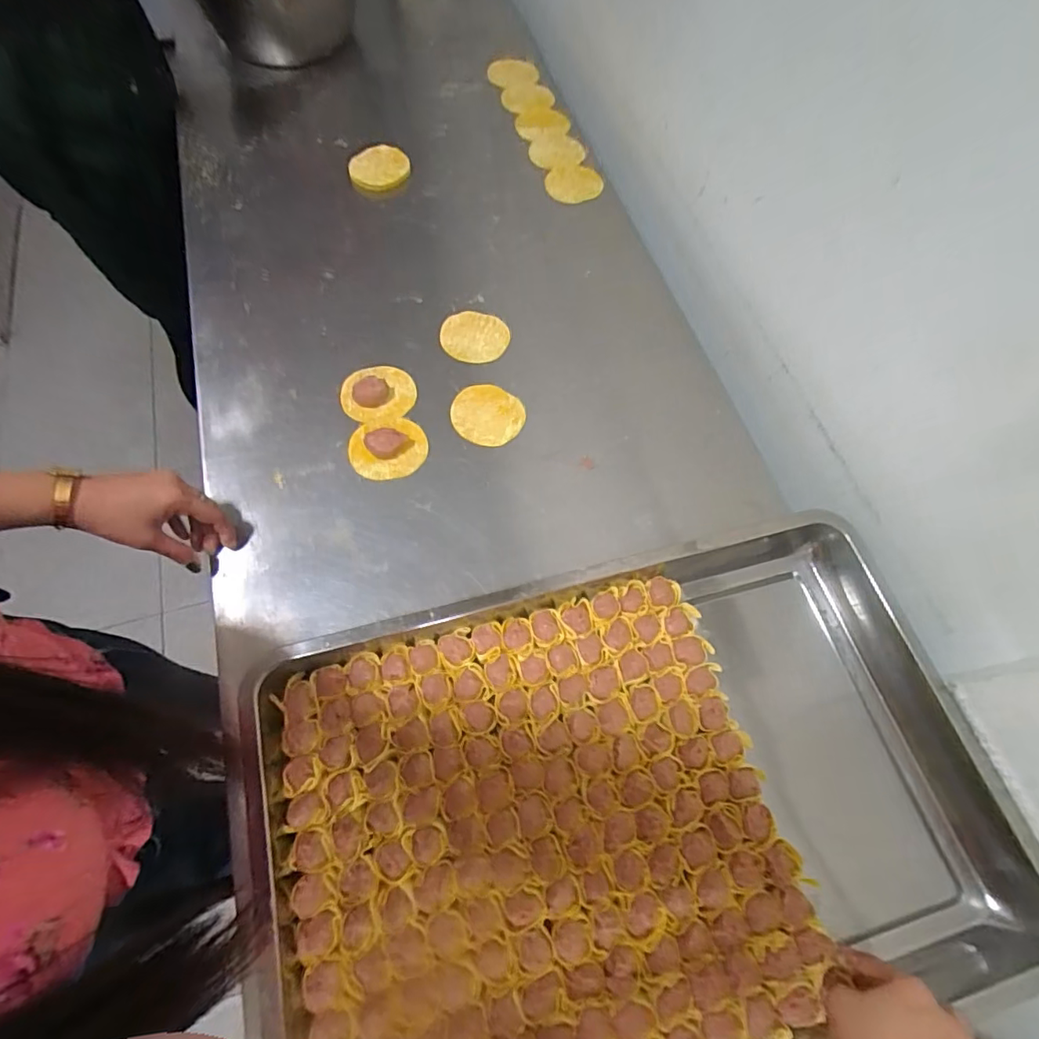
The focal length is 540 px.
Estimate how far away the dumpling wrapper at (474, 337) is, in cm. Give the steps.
Edge pixels: (439, 337), (511, 337)
Physical span ≈ 9.1 cm
Span in the image = 511 - 439 = 72 px
Depth = focal length * physical span / span in the image = 540 * 9.1 / 72 = 68.2 cm
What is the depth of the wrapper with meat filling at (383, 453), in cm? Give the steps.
Edge pixels: (346, 449), (429, 449)
Physical span ≈ 9.1 cm
Span in the image = 429 - 346 = 83 px
Depth = focal length * physical span / span in the image = 540 * 9.1 / 83 = 59.2 cm
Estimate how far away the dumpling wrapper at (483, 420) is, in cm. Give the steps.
Edge pixels: (449, 416), (526, 416)
Physical span ≈ 8.9 cm
Span in the image = 526 - 449 = 77 px
Depth = focal length * physical span / span in the image = 540 * 8.9 / 77 = 62.4 cm
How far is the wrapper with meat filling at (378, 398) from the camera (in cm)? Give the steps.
Edge pixels: (338, 395), (417, 395)
Physical span ≈ 9.1 cm
Span in the image = 417 - 338 = 79 px
Depth = focal length * physical span / span in the image = 540 * 9.1 / 79 = 62.2 cm
